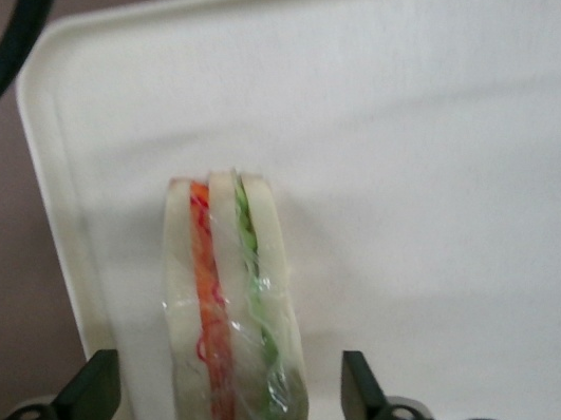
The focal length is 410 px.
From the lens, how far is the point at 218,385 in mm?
142

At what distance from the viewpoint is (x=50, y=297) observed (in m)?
0.210

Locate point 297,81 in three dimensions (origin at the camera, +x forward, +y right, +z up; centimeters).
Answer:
(18.8, 0.7, 5.8)

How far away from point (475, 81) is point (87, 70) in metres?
0.175

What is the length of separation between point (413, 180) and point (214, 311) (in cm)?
11.2

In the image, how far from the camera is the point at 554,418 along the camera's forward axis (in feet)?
0.712

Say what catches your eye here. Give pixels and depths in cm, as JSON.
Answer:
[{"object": "sandwich", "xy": [229, 328], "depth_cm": 14.3}, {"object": "tray", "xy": [431, 138], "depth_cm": 19.2}]

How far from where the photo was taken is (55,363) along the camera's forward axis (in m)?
0.218

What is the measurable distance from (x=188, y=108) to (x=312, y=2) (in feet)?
0.233

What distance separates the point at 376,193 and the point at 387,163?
0.015m

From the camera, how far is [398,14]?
0.598 ft

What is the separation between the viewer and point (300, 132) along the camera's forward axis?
19.2 cm

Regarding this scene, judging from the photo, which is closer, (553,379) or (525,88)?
(525,88)

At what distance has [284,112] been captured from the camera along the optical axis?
7.48 inches

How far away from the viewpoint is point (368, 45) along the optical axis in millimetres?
185

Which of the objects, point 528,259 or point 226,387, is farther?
point 528,259

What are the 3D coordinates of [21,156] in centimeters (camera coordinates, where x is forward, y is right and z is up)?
(19.7, -12.7, 2.6)
